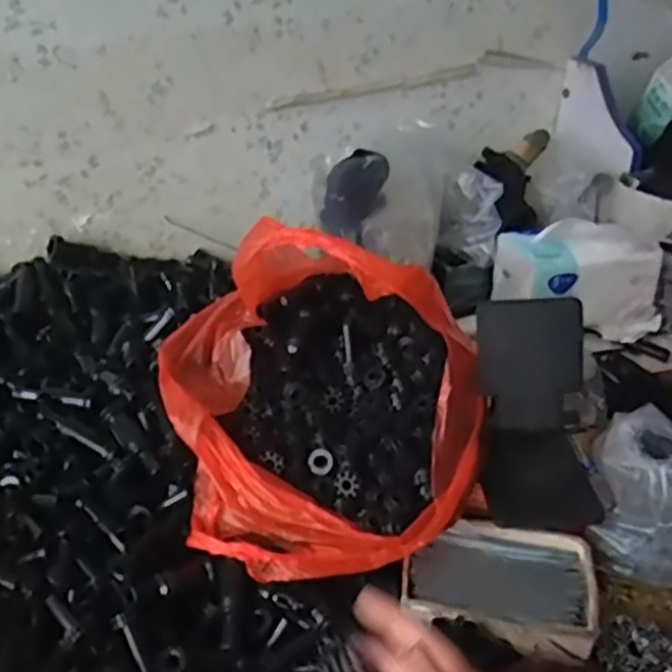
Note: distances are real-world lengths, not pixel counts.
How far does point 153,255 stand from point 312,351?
11.01 inches

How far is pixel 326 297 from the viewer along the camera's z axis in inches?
23.90

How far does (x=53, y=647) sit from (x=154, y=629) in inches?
2.34

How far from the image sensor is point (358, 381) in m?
0.57

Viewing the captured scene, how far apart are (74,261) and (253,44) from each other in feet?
0.91

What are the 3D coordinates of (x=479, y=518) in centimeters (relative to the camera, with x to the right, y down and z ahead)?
(10.8, 13.8, 54.4)

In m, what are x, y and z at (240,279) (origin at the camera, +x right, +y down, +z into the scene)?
(-0.071, -0.042, 0.537)

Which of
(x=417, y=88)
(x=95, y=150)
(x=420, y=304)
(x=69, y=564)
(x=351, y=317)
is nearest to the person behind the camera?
(x=69, y=564)

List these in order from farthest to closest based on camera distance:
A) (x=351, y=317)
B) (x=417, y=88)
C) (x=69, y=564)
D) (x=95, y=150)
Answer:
(x=417, y=88) > (x=95, y=150) > (x=351, y=317) > (x=69, y=564)

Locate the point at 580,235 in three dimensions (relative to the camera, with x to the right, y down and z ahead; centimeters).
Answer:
(24.0, -9.8, 71.3)

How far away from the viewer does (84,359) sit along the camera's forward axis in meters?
0.62

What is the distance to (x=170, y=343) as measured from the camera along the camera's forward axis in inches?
22.16

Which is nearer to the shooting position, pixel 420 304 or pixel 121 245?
pixel 420 304

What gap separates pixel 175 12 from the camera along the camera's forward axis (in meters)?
0.66

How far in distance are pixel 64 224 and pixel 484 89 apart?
1.626 feet

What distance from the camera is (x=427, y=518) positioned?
0.49 metres

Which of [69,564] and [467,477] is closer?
[69,564]

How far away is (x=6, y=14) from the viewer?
605 millimetres

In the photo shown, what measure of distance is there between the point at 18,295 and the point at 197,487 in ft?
0.94

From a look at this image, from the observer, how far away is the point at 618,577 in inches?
20.83

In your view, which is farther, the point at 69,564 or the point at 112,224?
the point at 112,224

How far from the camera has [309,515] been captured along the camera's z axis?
0.48 meters

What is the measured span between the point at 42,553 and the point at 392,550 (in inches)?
8.98
